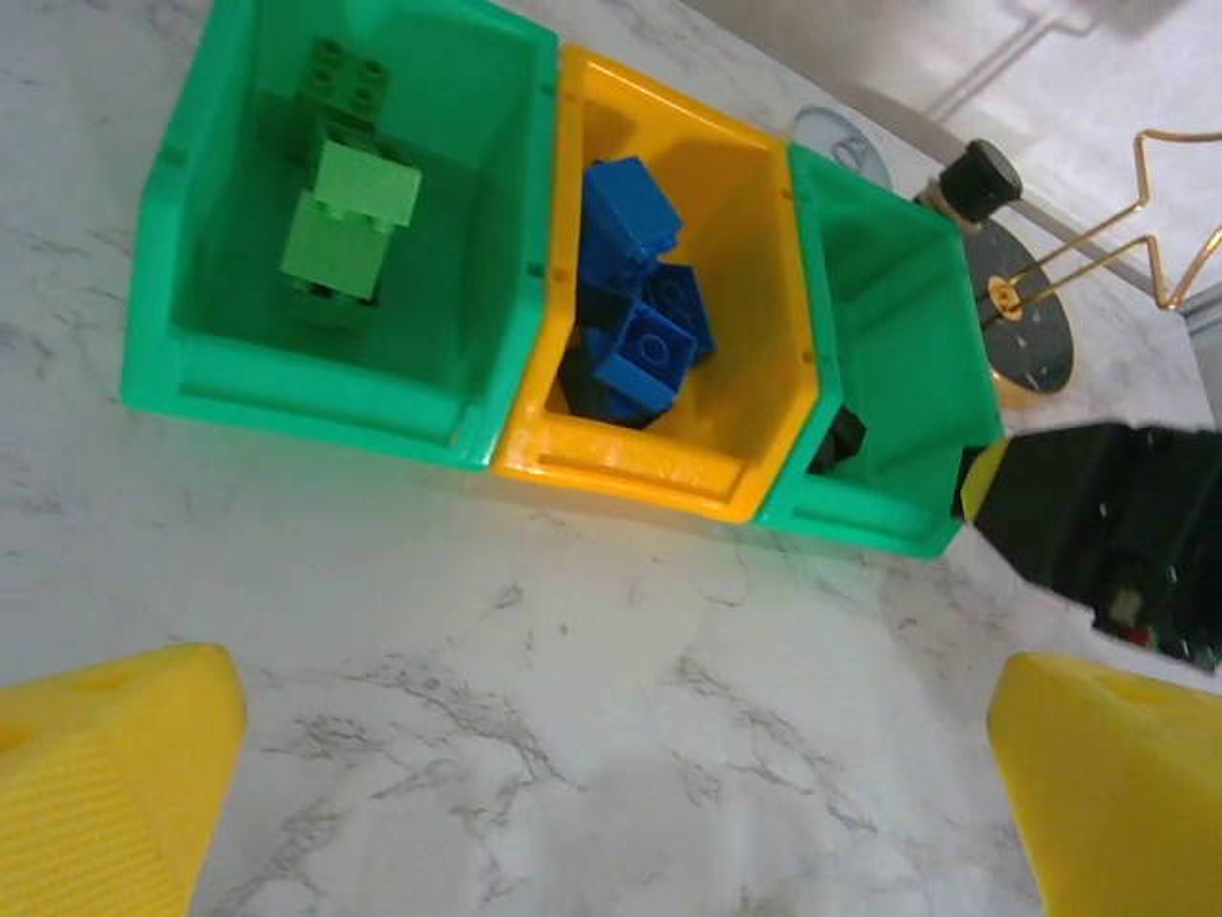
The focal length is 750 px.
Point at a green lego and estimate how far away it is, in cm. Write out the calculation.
Location: (363, 172)
Edge pixels: (312, 163), (417, 192)
Span in pixels = √((417 - 312)² + (192 - 163)²) = 109 px
Physical span ≈ 3.4 cm
Depth = focal length × physical span / span in pixels = 750 × 3.4 / 109 = 23.4 cm
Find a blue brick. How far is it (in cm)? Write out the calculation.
Location: (631, 220)
Edge pixels: (627, 289), (634, 158)
Span in pixels = √((634 - 627)² + (289 - 158)²) = 131 px
Physical span ≈ 5.6 cm
Depth = focal length × physical span / span in pixels = 750 × 5.6 / 131 = 32.1 cm
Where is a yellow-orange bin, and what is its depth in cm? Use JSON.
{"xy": [711, 459], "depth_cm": 31.0}
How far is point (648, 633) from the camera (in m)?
0.32
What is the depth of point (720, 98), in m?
0.49
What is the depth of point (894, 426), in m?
0.41
